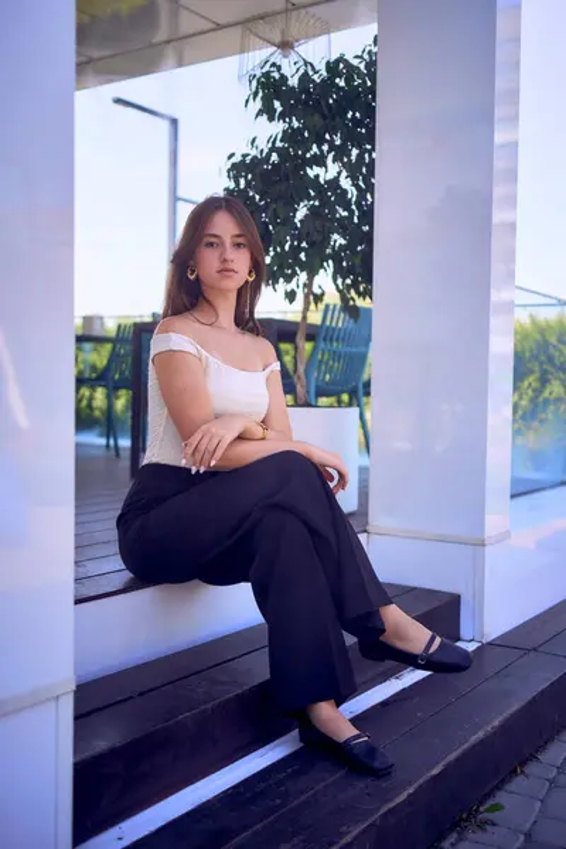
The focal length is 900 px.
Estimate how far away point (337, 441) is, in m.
3.297
